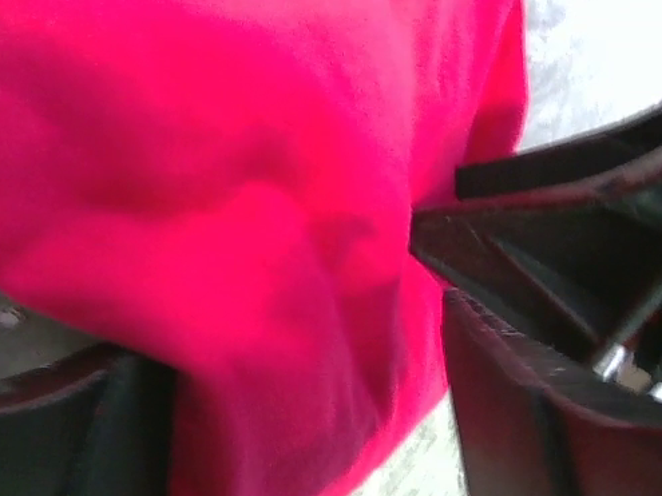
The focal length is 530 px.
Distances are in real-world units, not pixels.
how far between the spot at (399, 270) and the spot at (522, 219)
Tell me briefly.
Just about 40 mm.

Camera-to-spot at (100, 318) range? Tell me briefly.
106 mm or so.

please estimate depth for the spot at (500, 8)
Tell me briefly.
Roughly 196 mm.

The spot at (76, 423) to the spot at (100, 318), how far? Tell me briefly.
About 34 mm apart.

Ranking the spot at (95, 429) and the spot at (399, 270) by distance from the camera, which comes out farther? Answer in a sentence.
The spot at (399, 270), it's more distant.

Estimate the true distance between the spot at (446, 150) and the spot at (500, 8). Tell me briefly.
Best guess: 58 mm.

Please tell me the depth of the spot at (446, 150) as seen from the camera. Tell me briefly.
Close to 206 mm.

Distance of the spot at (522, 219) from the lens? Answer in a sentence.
I'd say 157 mm.

